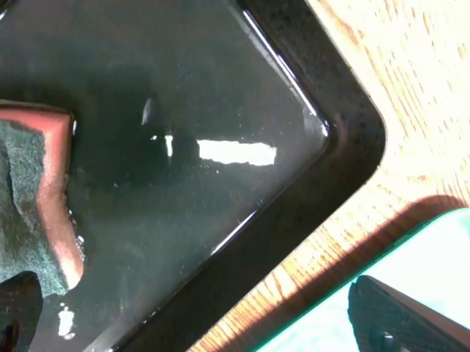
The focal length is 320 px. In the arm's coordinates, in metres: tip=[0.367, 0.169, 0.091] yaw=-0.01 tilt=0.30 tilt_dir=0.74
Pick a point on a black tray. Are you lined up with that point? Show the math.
Black tray: pixel (353, 132)
Where the gripper would land: (157, 195)
Offset right in the picture ~ 0.108 m
Offset up in the picture ~ 0.037 m
Picture right, in the arm's axes = (cos(yaw), sin(yaw)) = (cos(-0.01), sin(-0.01)) = (1.000, -0.010)
Picture up, in the arm's axes = (-sin(yaw), cos(yaw)) = (0.010, 1.000)
Move = offset right * picture right + offset up * picture up = 0.108 * (1.000, -0.010) + 0.037 * (0.010, 1.000) = (0.108, 0.036) m
Goal = tip + move = (0.367, 0.169) + (0.108, 0.036) = (0.475, 0.205) m
Distance to move = sqrt(0.108**2 + 0.036**2) = 0.114 m
Lined up (within 0.02 m)? 0.114 >= 0.02, so no
